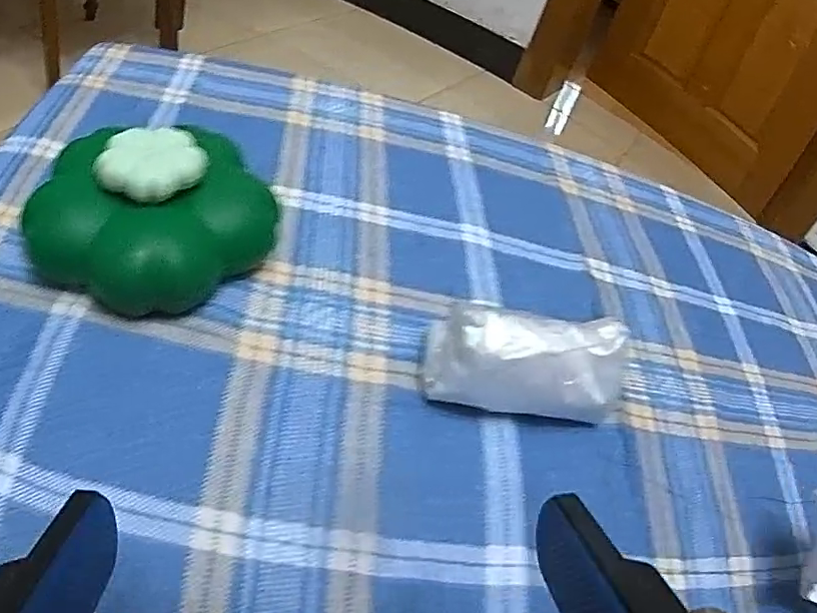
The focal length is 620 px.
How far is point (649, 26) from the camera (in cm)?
163.3
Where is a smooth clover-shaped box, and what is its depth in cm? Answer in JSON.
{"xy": [158, 255], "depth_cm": 19.1}
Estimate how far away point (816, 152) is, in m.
1.279
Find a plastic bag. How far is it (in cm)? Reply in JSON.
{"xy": [492, 360], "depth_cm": 18.6}
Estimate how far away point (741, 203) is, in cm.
160.1
